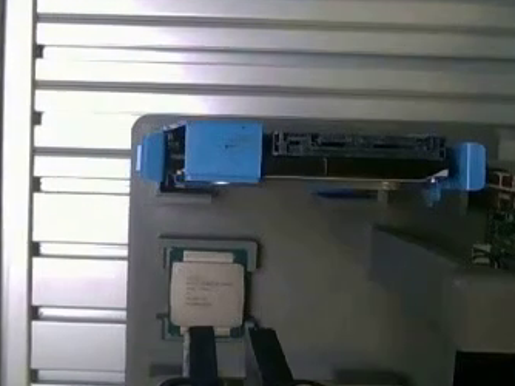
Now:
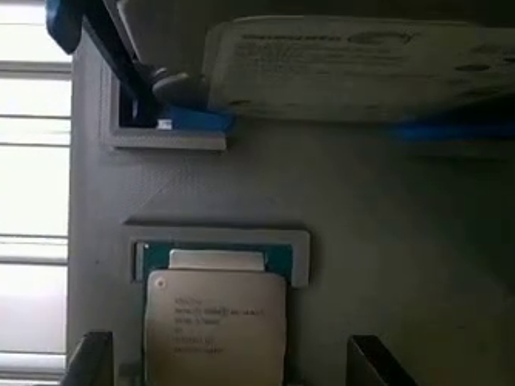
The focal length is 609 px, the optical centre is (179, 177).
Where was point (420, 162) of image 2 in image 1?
[317, 205]
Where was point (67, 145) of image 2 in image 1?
[127, 194]
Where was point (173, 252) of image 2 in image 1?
[185, 252]
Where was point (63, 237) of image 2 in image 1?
[125, 244]
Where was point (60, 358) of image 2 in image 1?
[123, 311]
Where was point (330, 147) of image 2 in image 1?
[269, 196]
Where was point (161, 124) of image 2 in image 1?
[179, 185]
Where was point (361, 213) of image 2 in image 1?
[286, 232]
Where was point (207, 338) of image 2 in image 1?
[203, 298]
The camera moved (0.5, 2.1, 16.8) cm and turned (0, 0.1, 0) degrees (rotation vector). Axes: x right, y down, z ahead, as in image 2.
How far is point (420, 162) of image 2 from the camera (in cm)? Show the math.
In image 1: (317, 205)
Lens distortion: small
With the camera's turn undone = (317, 205) rotated by (0, -0.1, 0) degrees = (316, 205)
Parallax in x = 316 − 420 = -104 px
Pixels from centre = 316 − 179 = 137 px
Depth = (focal length × move right − pixels from centre × move ahead) / parallax = (609 × 0.5 − 137 × 16.8) / (-104) = (304.5 − 2301.6) / (-104) = -1997.1 / (-104) = 19.2 cm
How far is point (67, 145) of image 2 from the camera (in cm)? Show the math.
In image 1: (127, 194)
Lens distortion: small
With the camera's turn undone = (127, 194) rotated by (0, -0.1, 0) degrees = (126, 194)
Parallax in x = 126 − 67 = 59 px
Pixels from centre = 126 − 179 = -53 px
Depth = (focal length × move right − pixels from centre × move ahead) / parallax = (609 × 0.5 − (-53) × 16.8) / 59 = (304.5 − (-890.4)) / 59 = 1194.9 / 59 = 20.3 cm
